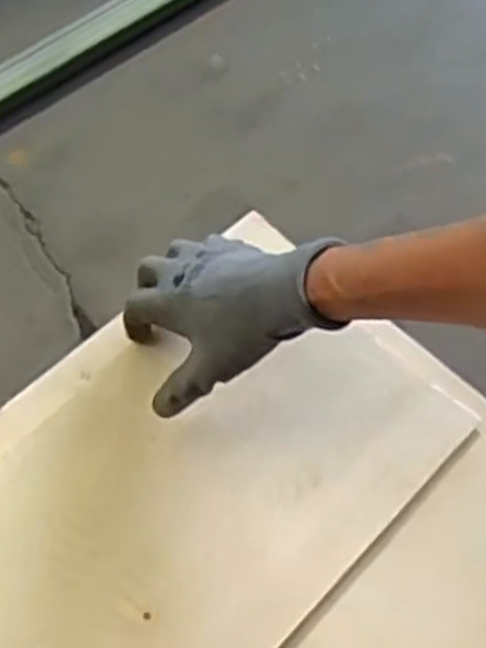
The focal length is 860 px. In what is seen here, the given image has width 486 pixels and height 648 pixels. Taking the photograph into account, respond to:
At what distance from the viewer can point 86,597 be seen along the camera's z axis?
1.791 ft

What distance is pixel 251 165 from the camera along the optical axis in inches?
28.74

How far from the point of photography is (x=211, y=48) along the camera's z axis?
31.56 inches

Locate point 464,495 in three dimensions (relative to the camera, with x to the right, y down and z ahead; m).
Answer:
(0.146, 0.113, 0.587)

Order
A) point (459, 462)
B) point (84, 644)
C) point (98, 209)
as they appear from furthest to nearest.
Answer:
point (98, 209)
point (459, 462)
point (84, 644)

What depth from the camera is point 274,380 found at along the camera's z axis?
1.963 feet

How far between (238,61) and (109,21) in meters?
0.136

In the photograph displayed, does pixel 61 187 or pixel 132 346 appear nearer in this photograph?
pixel 132 346

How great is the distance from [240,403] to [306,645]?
15.7 centimetres

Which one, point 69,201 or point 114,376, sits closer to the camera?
point 114,376

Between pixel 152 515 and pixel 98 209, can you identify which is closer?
pixel 152 515

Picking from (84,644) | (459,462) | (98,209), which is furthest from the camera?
(98,209)

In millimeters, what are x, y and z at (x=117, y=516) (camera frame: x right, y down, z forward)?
(-83, 126, 567)

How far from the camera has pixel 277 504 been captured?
22.59 inches

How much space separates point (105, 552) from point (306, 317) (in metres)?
0.204

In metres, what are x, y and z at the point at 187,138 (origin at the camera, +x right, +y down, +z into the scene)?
(-0.049, -0.165, 0.751)

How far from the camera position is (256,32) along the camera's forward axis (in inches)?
31.90

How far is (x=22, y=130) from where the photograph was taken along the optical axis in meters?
0.749

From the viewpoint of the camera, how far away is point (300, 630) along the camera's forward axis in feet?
1.760

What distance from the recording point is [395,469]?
58.8 centimetres

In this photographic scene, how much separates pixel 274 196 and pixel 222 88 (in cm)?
14.3

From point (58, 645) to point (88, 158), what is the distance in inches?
15.59

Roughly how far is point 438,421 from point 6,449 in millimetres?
299
